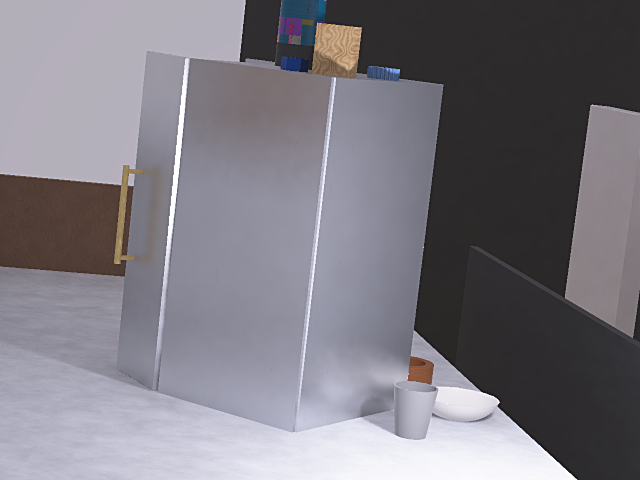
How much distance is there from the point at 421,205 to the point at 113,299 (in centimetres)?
99.5

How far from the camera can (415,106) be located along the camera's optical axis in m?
2.634

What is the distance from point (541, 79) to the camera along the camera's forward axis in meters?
6.636

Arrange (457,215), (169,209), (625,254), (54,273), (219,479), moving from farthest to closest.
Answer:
(457,215) > (625,254) > (54,273) > (169,209) > (219,479)

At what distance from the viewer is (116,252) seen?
2731 mm

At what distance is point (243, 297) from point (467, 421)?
0.459m

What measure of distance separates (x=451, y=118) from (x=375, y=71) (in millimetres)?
4465

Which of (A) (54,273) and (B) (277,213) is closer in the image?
(B) (277,213)

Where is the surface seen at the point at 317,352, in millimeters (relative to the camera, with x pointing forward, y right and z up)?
(2525, -4, -178)

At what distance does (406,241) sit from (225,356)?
0.364 m

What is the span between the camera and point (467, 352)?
3852 mm

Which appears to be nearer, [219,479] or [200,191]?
[219,479]

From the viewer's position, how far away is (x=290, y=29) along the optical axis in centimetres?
268.1

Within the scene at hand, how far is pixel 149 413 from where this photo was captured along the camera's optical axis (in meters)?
2.531

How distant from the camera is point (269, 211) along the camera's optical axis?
8.265 feet

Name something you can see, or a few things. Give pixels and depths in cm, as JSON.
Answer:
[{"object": "block", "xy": [336, 50], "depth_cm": 250.5}, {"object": "bowl", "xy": [463, 404], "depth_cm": 278.6}]

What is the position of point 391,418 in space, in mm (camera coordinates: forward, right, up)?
(2676, 120, -299)

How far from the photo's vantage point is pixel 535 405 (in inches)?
130.71
